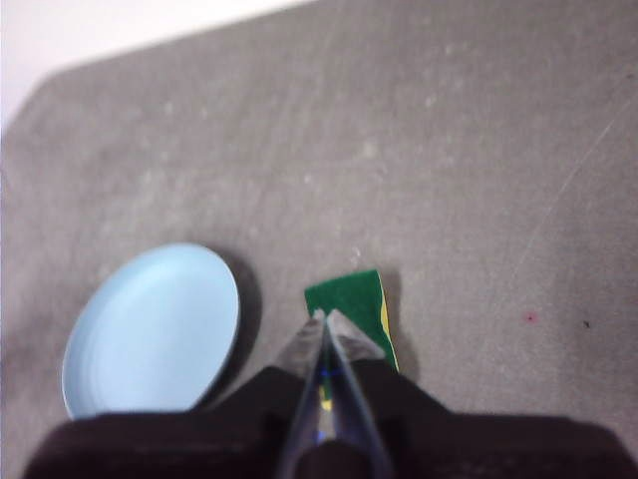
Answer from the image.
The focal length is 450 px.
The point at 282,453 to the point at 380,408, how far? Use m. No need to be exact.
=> 0.02 m
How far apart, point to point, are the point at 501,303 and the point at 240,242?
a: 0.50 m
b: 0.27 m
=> b
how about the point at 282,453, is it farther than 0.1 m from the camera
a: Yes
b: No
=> b
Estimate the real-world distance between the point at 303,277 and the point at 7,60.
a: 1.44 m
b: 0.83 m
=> b
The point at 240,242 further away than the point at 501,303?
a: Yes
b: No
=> a
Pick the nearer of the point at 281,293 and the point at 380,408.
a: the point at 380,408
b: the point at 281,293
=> a
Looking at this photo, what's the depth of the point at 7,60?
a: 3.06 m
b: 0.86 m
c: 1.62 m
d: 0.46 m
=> b
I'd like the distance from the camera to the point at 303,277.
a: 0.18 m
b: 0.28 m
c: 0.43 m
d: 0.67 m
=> c
